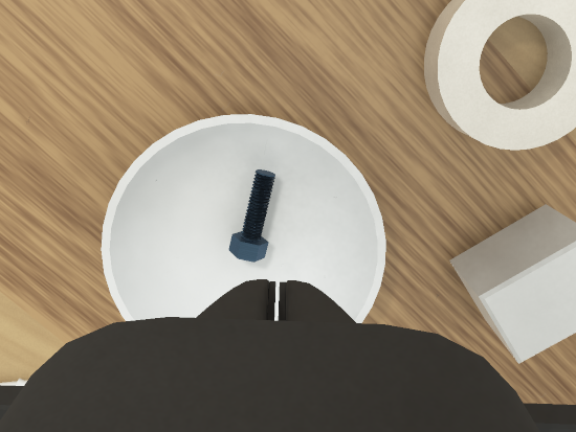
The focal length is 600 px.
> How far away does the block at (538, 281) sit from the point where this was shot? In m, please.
Close to 0.212m.
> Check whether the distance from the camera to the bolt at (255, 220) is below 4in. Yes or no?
No
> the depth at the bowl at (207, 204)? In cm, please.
Depth: 23.6cm.
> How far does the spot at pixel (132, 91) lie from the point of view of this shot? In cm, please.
It's 22.6cm away.
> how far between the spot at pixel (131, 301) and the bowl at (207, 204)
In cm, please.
Close to 4.7cm.
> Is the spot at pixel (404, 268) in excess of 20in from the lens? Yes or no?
No
